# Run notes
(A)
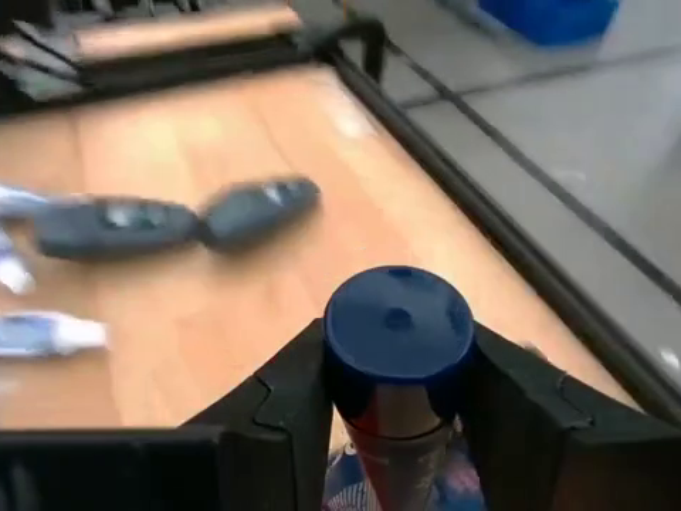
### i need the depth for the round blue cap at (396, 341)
Approximately 3 in

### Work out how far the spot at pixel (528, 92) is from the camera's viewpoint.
Approximately 90 in

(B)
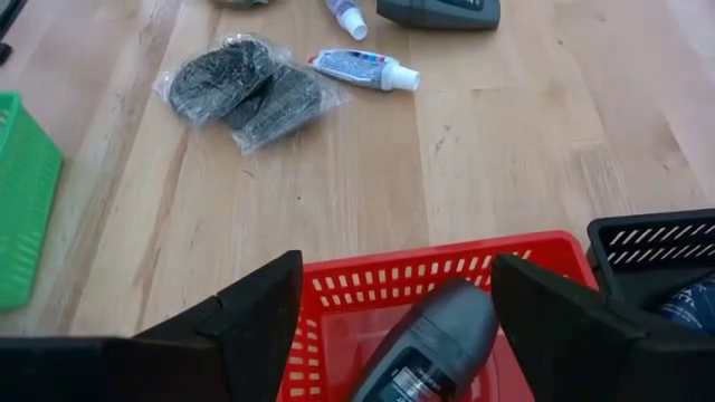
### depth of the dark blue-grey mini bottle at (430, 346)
Approximately 7 in

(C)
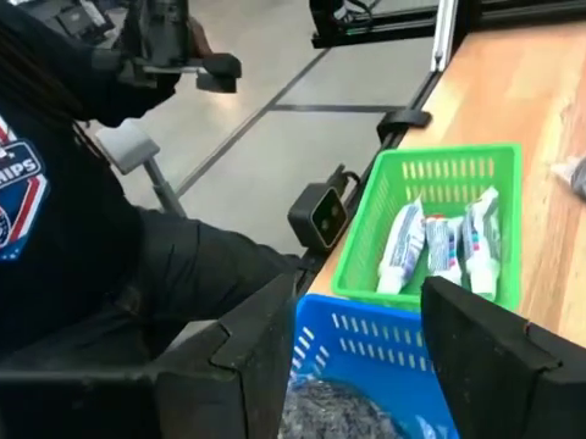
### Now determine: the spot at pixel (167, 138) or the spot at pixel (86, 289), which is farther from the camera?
The spot at pixel (167, 138)

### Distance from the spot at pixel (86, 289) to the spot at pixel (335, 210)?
Approximately 20 in

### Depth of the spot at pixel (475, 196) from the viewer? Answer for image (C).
Approximately 13 in

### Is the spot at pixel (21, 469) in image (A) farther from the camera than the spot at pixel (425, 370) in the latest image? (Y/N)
N

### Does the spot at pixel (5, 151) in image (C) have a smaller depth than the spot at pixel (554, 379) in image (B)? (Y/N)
N

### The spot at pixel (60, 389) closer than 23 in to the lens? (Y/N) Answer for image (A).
Y

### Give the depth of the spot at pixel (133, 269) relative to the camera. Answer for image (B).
Approximately 10 in

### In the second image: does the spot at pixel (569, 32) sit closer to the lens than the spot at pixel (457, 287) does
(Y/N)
N

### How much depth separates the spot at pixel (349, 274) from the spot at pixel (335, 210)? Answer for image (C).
Approximately 3 in

